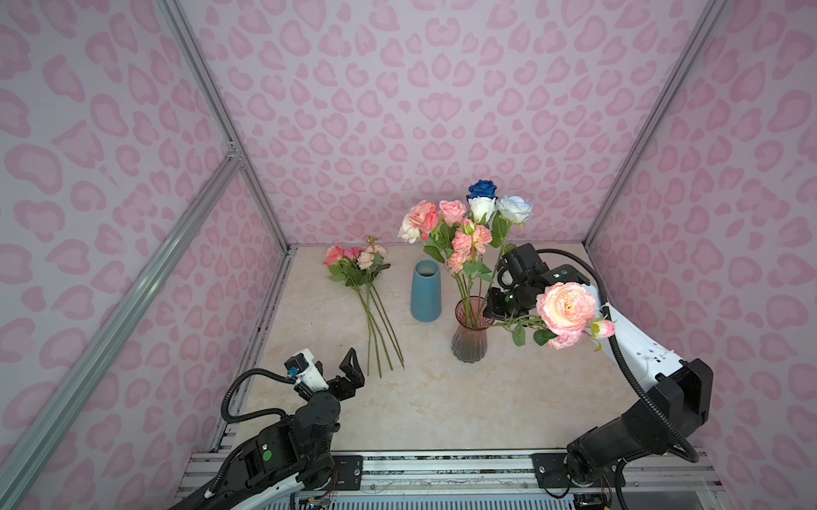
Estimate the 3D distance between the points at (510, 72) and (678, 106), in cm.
44.9
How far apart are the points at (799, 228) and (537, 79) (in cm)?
63.0
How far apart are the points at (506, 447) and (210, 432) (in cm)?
77.3
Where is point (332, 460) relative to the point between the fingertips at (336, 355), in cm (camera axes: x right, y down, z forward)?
1.2, 19.9, -7.6
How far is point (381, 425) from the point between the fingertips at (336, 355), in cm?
23.9
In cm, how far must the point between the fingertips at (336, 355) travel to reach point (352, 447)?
25.2
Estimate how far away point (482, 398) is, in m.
0.867
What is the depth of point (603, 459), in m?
0.601
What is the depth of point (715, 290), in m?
0.748
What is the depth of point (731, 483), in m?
0.711
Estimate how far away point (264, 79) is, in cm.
82.7
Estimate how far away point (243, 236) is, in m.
1.024
